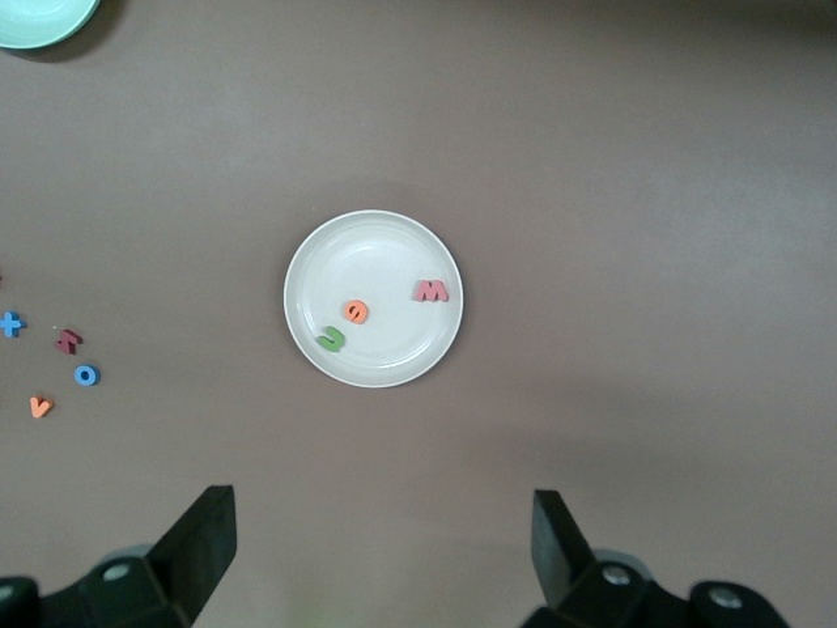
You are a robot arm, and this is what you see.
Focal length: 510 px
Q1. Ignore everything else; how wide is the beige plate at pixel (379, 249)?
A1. 20.1 cm

